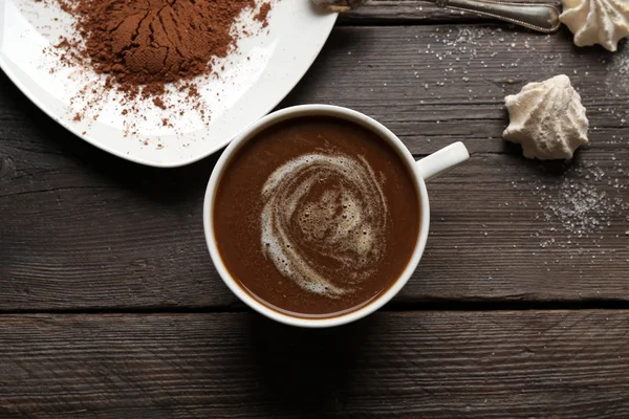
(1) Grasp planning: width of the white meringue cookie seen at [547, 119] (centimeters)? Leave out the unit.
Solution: 3.7
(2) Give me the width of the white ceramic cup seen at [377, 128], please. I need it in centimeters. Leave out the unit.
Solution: 8.6
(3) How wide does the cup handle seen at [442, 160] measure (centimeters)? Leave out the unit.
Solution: 0.9
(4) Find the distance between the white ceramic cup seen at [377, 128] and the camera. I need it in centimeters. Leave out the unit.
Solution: 36.9
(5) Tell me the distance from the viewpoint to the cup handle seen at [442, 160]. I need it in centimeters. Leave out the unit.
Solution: 37.1
